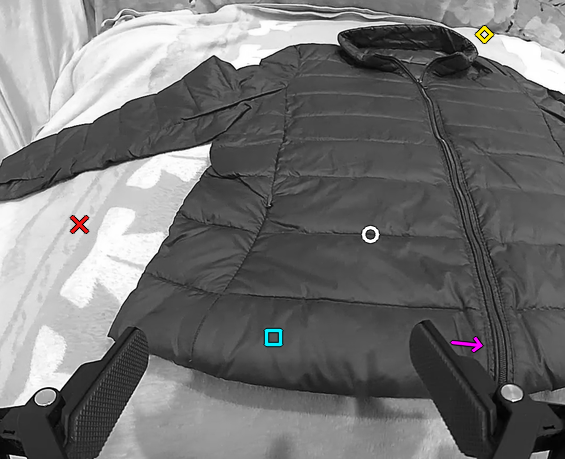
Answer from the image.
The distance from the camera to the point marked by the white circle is 235 mm.
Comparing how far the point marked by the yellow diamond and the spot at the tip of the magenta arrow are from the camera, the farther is the point marked by the yellow diamond.
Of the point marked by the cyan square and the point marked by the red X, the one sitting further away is the point marked by the red X.
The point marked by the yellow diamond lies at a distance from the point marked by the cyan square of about 776 mm.
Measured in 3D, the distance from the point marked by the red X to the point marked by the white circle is 296 mm.
